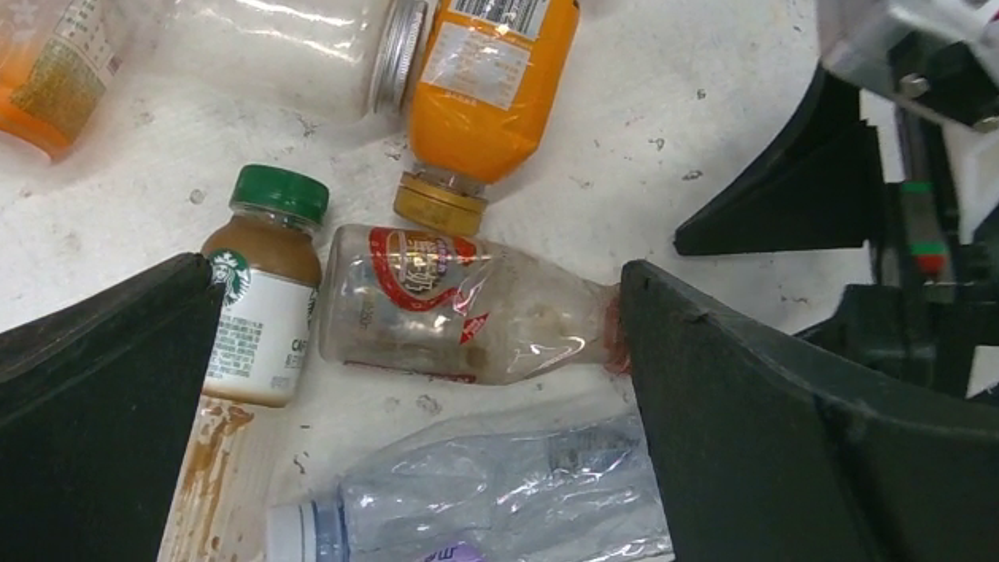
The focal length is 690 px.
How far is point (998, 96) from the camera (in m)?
0.16
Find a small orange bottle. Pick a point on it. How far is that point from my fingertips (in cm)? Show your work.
Where the fingertips would meet: at (414, 271), depth ~ 14.9 cm
Small orange bottle: at (509, 10), depth ~ 27.6 cm
Forward = object depth - fingertip depth = 27.6 - 14.9 = 12.7 cm
Right of the fingertips ~ 3.4 cm
Down from the fingertips ~ -9.0 cm
Total distance = sqrt(forward**2 + right**2 + down**2) = sqrt(12.7**2 + 3.4**2 + (-9.0)**2) = 15.9 cm
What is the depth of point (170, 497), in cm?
12.4
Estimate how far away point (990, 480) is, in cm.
4.9
